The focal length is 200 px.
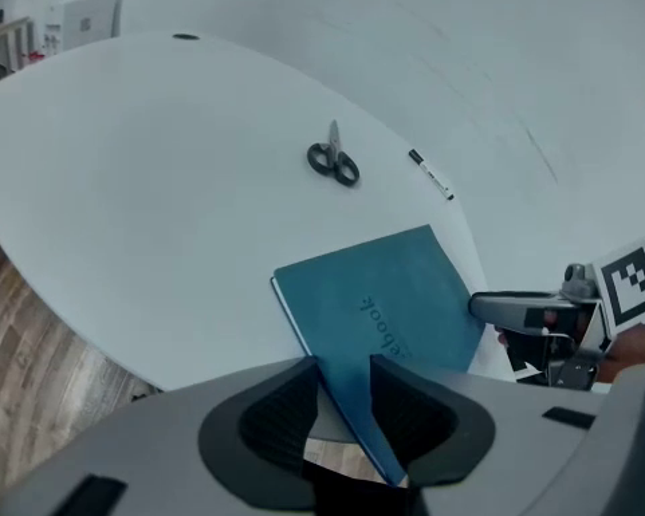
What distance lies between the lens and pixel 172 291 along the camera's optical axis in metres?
0.095

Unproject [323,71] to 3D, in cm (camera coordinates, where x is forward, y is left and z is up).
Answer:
(52.8, 1.0, 61.3)

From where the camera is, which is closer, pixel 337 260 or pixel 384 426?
pixel 384 426

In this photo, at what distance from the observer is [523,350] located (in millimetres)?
152

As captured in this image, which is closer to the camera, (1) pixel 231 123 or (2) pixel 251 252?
(2) pixel 251 252

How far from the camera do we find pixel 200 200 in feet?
0.422

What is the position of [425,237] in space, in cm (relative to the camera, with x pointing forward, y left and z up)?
(23.5, -13.0, 2.6)

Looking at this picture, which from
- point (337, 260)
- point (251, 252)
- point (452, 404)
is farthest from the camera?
point (337, 260)

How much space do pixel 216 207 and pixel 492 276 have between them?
4.468ft

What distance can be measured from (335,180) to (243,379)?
7.82 inches

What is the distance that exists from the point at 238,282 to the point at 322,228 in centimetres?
8.2

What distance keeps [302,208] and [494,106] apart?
776 mm

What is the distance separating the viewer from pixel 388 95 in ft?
1.756

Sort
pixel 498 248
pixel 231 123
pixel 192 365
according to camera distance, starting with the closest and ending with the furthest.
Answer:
1. pixel 192 365
2. pixel 231 123
3. pixel 498 248

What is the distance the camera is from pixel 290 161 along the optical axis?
19.5 centimetres

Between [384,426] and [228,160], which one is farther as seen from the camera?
[228,160]

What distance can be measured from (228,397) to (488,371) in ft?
0.910

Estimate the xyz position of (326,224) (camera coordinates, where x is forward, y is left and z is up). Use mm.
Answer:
(172, -3, 29)

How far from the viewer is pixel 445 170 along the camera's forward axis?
0.657 metres

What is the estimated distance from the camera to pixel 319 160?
21.3 centimetres

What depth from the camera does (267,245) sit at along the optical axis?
136 mm

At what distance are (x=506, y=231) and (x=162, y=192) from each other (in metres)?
1.158

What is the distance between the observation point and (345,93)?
565 millimetres
